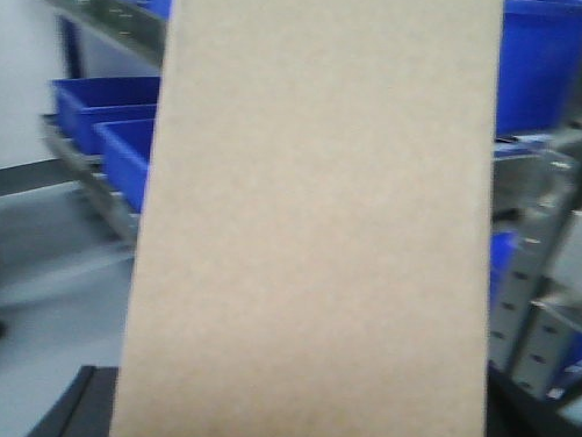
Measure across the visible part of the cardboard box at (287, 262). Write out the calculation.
True size ≈ 4.9 cm
Endpoints: (136, 256), (487, 271)
Size in pixels = √((487 − 136)² + (271 − 256)²) = 351 px
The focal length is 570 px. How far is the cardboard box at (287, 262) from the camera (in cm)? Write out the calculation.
Depth = focal length × true size ÷ size in pixels = 570 × 4.9 ÷ 351 = 8.0 cm
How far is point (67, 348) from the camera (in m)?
1.41
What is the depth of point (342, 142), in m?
0.08
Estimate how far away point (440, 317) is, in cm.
7.9
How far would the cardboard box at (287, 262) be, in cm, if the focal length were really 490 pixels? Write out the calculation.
Depth = focal length × true size ÷ size in pixels = 490 × 4.9 ÷ 351 = 6.8 cm
